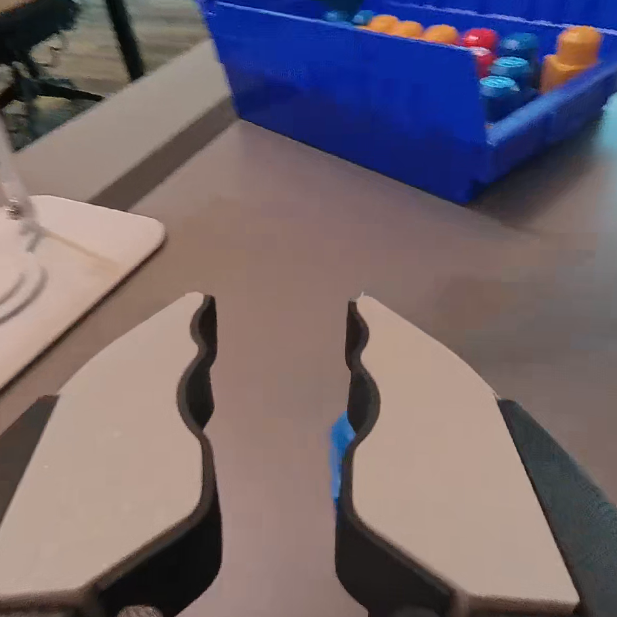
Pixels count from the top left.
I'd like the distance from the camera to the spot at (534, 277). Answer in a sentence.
In camera coordinates, the spot at (534, 277) has a depth of 30.9 centimeters.
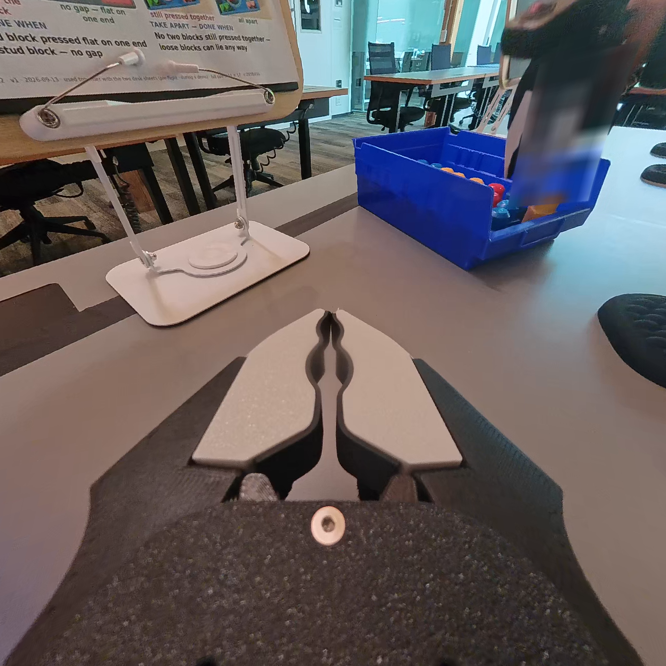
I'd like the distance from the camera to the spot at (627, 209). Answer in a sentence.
In camera coordinates, the spot at (627, 209) has a depth of 50.2 centimeters.
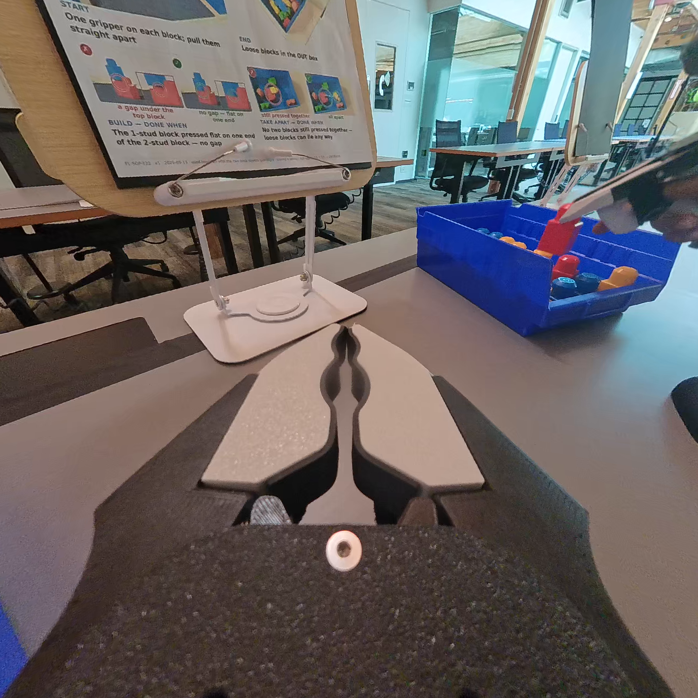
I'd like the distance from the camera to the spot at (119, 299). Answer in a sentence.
In camera coordinates, the spot at (119, 299) has a depth of 194.5 centimeters.
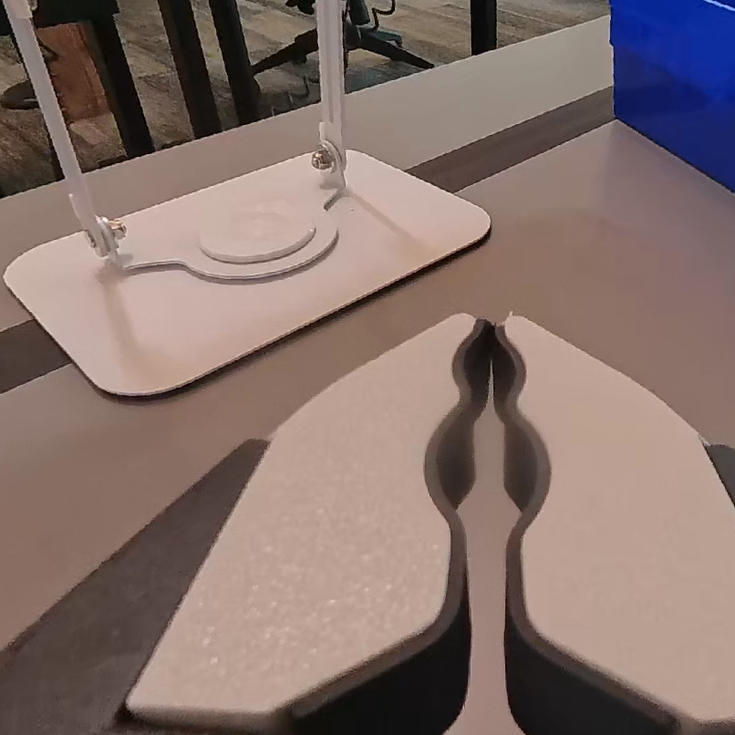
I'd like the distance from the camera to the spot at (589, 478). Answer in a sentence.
In camera coordinates, the spot at (589, 478) has a depth of 8.6 centimeters.
